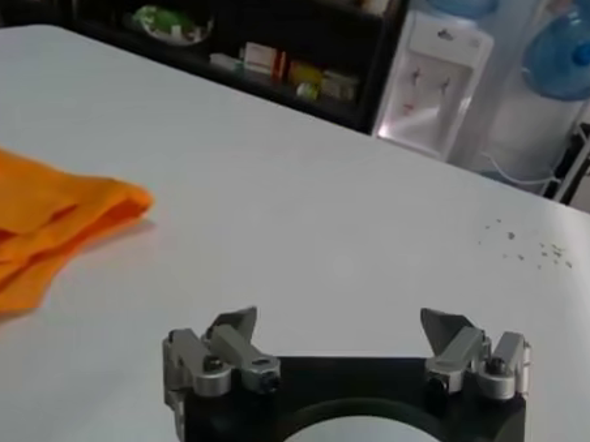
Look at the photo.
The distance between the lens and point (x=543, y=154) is 1.7 meters.
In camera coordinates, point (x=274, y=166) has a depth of 0.5 meters.
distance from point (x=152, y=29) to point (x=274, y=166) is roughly 1.6 meters
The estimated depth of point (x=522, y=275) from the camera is 0.5 meters.
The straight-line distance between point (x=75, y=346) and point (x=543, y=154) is 1.9 meters.
